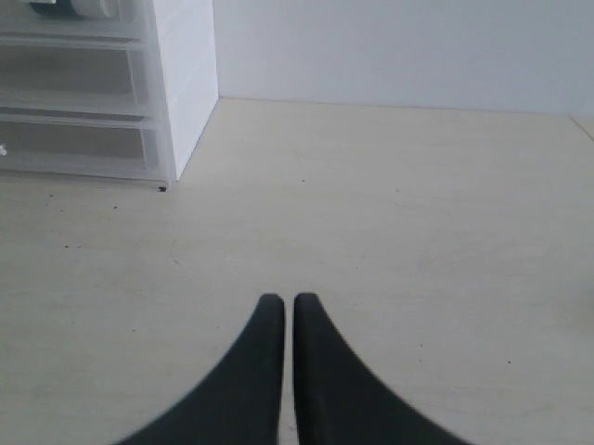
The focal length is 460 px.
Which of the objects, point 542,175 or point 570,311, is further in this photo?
point 542,175

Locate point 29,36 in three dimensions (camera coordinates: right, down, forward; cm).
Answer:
(-23.0, -14.5, 39.9)

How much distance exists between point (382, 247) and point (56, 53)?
1.121ft

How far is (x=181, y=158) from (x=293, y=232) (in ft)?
0.523

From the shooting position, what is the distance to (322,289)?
14.48 inches

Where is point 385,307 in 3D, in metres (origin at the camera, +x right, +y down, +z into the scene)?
(0.069, 0.080, 0.354)

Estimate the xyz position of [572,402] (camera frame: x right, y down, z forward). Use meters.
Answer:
(0.176, 0.127, 0.294)

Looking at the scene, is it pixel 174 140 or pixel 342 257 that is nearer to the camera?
pixel 342 257

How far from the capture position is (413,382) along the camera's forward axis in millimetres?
302

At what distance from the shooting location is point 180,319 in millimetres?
338

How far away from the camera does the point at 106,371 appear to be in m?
0.301

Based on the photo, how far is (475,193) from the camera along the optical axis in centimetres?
49.2

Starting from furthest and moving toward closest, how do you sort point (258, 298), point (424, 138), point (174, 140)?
point (424, 138) > point (174, 140) > point (258, 298)

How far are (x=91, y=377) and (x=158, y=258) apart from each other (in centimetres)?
11.6

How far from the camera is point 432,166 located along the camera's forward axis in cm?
53.7

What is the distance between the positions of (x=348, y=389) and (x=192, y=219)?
380mm

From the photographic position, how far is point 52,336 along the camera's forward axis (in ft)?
1.059

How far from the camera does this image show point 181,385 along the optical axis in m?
0.295

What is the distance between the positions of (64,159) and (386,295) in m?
0.355

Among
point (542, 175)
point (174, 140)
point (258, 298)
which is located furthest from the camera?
point (542, 175)

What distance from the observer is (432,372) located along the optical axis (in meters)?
0.309

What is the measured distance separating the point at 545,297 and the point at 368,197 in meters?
0.183

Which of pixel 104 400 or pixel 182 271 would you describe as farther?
pixel 182 271
